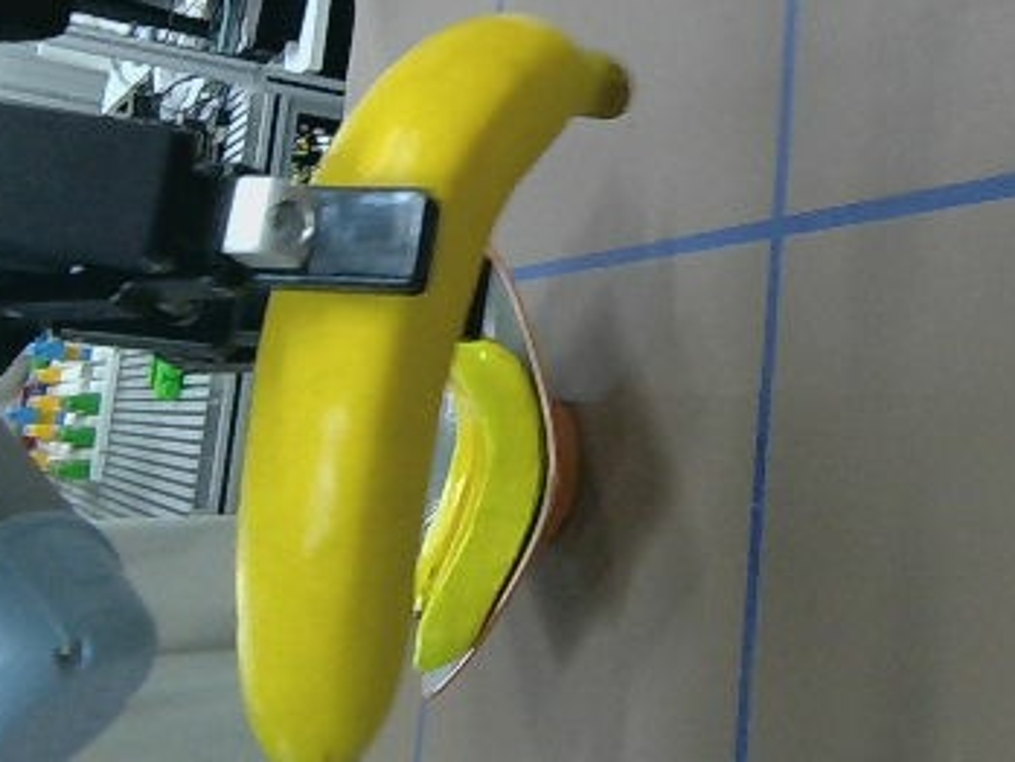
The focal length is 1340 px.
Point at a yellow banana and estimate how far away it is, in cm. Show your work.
Location: (487, 522)
Edges: (463, 653), (509, 354)
Size in the image = √((509 - 463)² + (653 - 354)²) = 303 px
True size ≈ 17.5 cm
Depth = focal length × true size / size in the image = 1340 × 17.5 / 303 = 77.4 cm
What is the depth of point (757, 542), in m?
0.656
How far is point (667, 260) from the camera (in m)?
0.775
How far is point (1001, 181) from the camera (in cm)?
54.9
